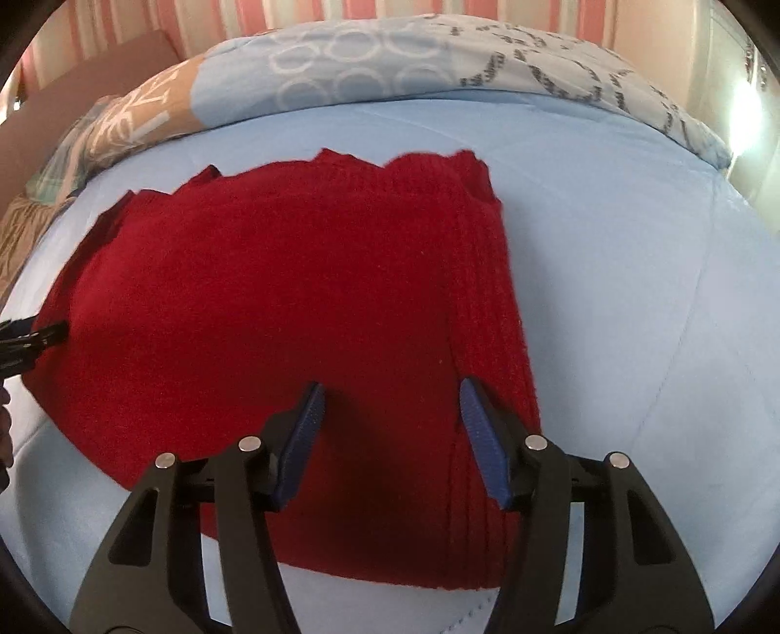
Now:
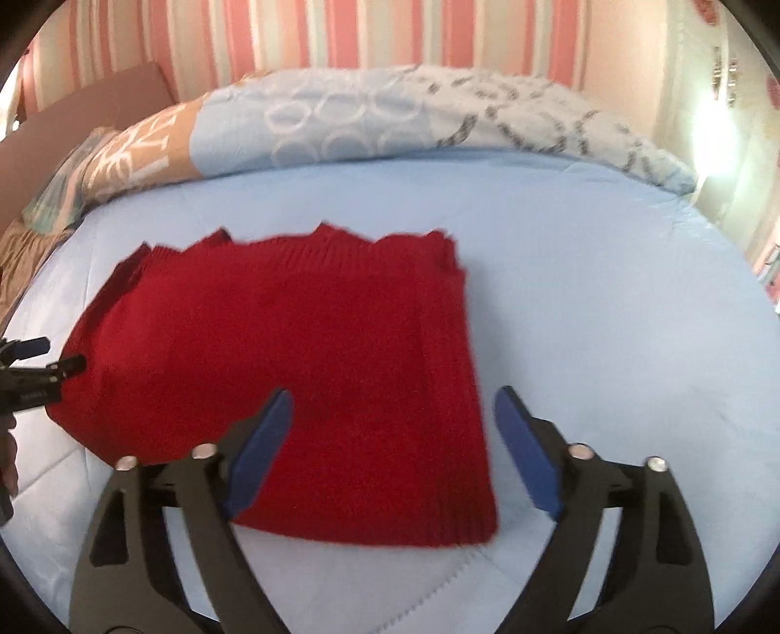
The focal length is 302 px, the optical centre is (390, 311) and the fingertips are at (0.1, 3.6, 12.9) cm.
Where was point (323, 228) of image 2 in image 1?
[325, 154]
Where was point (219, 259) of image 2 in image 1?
[204, 195]
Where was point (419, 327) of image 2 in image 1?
[447, 264]
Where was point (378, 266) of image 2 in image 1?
[392, 190]
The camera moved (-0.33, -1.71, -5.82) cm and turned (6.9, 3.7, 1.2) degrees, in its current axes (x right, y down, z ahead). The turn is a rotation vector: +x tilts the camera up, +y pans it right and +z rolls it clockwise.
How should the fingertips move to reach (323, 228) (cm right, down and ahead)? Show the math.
In image 1: (325, 154)
Lens distortion: too large to triangulate
Estimated depth ≈ 30.4 cm
Right of the camera ≈ -7.1 cm
Down from the camera ≈ -8.7 cm
From the fingertips = (right, down, depth) - fingertips = (-7.1, -8.7, 30.4) - (0.1, 3.6, 12.9) = (-7.2, -12.3, 17.5) cm
Between the fingers? no
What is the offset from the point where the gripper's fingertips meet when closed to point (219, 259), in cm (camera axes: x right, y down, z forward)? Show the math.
In image 1: (204, 195)
Lens distortion: too large to triangulate
Estimated depth ≈ 27.1 cm
Right of the camera ≈ -17.6 cm
Down from the camera ≈ -5.4 cm
From the fingertips = (right, down, depth) - fingertips = (-17.6, -5.4, 27.1) - (0.1, 3.6, 12.9) = (-17.7, -9.0, 14.2) cm
Between the fingers? no
